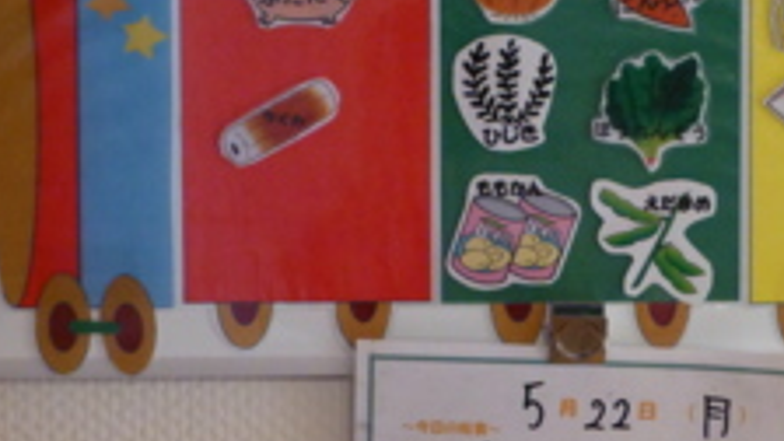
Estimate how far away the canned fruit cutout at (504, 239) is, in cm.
86.1
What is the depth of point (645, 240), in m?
0.863
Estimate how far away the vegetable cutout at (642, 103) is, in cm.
86.1
